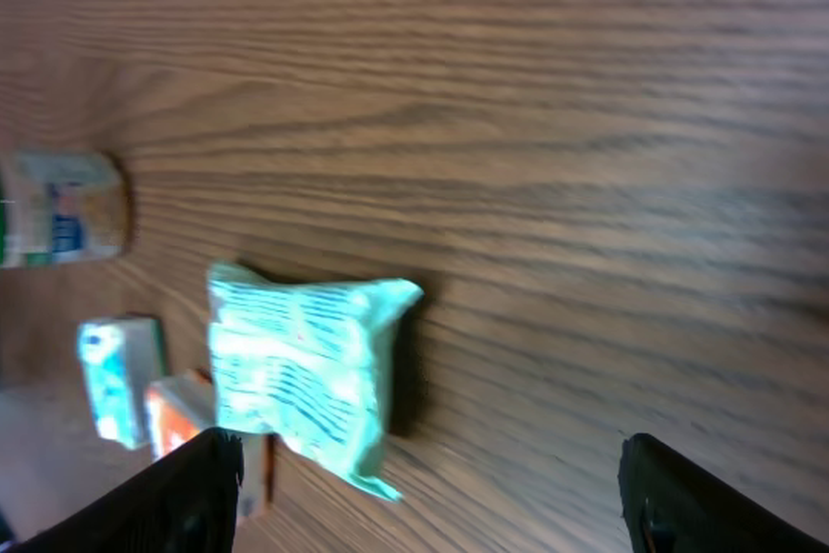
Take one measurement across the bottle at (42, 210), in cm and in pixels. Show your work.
Actual size ≈ 6.1 cm
Endpoints: (42, 152), (42, 264)
Size in pixels = 264 - 152 = 112 px
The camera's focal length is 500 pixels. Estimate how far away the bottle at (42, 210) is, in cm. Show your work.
Distance = focal length × actual size / size in pixels = 500 × 6.1 / 112 = 27.2 cm
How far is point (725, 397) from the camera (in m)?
0.125
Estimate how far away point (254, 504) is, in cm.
25.1
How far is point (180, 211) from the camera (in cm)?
26.9
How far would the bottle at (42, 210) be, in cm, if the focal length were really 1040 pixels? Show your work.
Distance = focal length × actual size / size in pixels = 1040 × 6.1 / 112 = 56.6 cm
